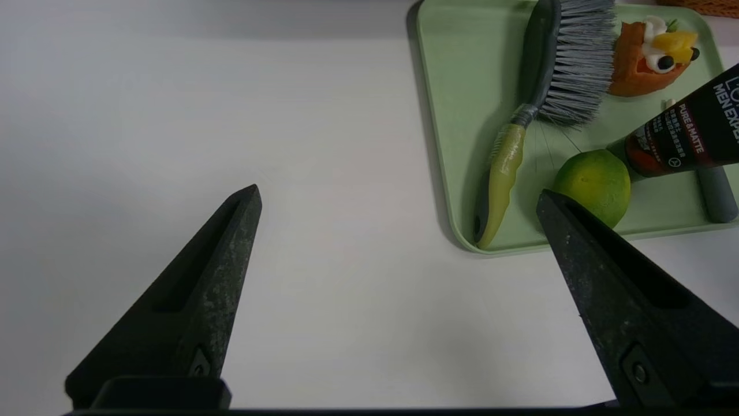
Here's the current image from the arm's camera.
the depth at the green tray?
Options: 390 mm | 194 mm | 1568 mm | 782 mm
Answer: 390 mm
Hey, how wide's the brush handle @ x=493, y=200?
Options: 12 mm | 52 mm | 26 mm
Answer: 26 mm
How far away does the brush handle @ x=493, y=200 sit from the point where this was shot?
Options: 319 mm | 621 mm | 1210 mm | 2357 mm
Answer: 319 mm
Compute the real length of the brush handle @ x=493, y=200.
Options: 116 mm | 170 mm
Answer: 116 mm
